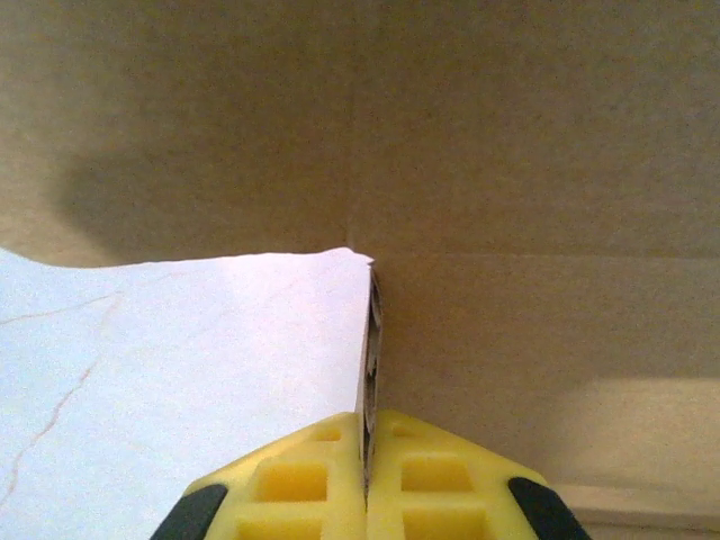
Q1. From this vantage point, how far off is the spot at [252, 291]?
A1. 35.6 cm.

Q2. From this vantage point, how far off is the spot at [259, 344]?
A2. 32.3 cm.

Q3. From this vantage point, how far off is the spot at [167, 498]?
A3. 25.5 cm.

